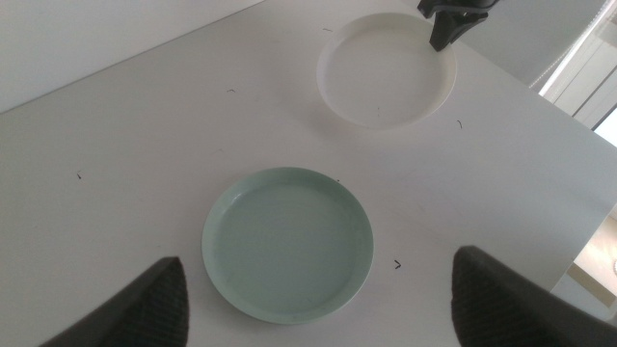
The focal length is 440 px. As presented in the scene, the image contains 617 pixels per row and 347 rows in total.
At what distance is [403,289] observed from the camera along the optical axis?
0.50m

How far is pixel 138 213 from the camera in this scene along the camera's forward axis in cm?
52.7

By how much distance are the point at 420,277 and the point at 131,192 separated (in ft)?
1.20

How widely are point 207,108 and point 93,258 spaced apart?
0.27m

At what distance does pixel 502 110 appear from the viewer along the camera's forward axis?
69.8 cm

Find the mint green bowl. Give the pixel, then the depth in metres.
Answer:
(287, 243), 0.516 metres

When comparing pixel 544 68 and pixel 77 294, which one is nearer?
pixel 77 294

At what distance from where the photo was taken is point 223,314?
1.511 feet

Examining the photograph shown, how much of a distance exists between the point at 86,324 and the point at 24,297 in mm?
451

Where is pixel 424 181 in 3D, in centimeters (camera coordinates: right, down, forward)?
(15.8, 1.1, 59.2)

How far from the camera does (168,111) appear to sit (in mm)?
632

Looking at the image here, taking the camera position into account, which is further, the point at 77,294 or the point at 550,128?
the point at 550,128

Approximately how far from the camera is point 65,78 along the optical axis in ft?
1.98

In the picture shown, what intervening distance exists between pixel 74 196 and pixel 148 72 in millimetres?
231

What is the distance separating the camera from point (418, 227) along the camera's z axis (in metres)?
0.55

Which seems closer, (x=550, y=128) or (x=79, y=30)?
(x=79, y=30)

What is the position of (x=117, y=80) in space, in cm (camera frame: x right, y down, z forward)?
(-28.3, -13.8, 65.0)

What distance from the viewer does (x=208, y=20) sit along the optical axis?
2.424ft
